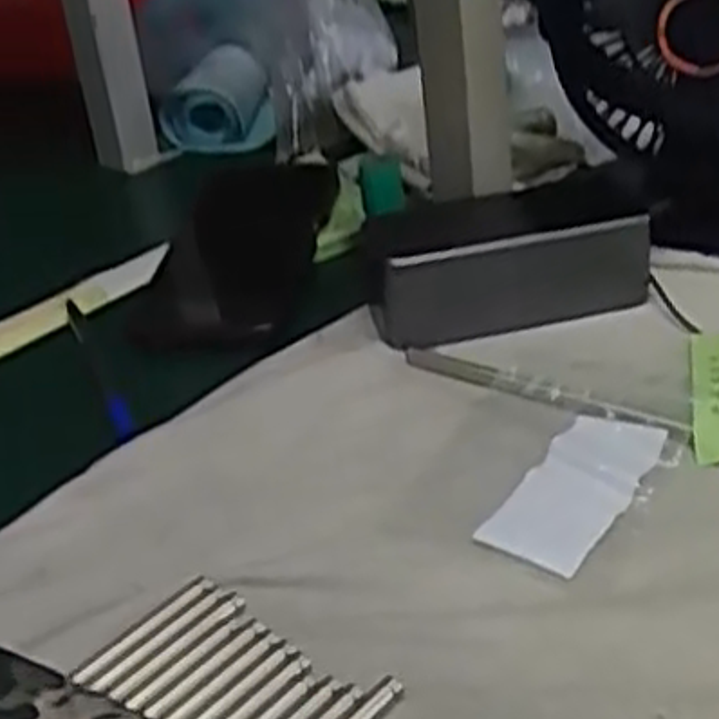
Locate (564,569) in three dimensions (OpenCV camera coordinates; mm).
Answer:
(73, 75, 432)

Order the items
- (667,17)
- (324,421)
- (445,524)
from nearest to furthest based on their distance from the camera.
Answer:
(445,524) < (324,421) < (667,17)

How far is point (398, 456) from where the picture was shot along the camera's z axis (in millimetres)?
494

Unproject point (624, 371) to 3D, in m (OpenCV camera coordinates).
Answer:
(0.116, 0.005, 0.532)

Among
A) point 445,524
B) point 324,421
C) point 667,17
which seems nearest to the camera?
point 445,524

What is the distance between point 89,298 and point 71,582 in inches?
9.86

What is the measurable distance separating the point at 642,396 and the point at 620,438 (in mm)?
28

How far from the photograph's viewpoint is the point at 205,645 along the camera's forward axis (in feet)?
1.384

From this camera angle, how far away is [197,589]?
1.447 feet

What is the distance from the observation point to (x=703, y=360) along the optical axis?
0.531 meters

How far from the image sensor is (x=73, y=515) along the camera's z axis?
1.612ft

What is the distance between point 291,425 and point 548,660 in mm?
166

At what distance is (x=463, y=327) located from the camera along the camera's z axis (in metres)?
0.580

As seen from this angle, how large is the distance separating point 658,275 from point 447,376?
0.136 m

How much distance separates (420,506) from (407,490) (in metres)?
0.011

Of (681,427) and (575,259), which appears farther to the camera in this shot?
(575,259)

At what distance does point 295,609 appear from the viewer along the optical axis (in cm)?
43.5

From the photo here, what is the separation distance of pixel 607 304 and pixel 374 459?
0.166 m

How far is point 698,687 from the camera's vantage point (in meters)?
0.377

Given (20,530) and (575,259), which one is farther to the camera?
(575,259)

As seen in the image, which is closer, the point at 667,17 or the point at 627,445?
the point at 627,445

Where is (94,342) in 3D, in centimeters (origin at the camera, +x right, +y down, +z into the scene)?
(-13.9, -0.9, 64.2)

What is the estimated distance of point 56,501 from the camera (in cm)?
49.7
